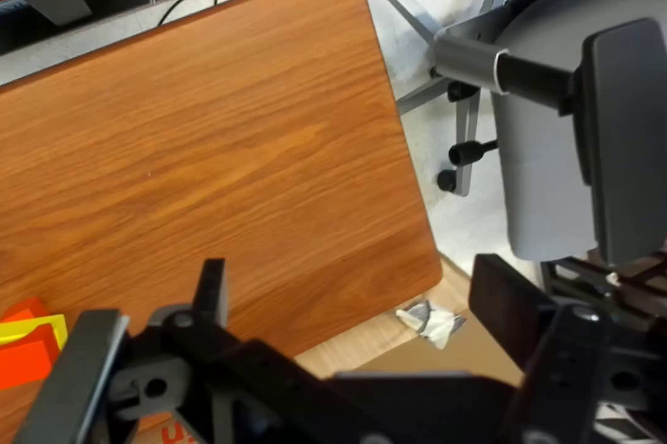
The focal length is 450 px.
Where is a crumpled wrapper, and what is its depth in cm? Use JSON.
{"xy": [430, 322], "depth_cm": 47.8}
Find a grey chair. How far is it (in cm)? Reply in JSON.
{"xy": [553, 142], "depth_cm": 71.1}
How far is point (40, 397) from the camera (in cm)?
8.7
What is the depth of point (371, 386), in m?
0.093
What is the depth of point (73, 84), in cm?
36.2
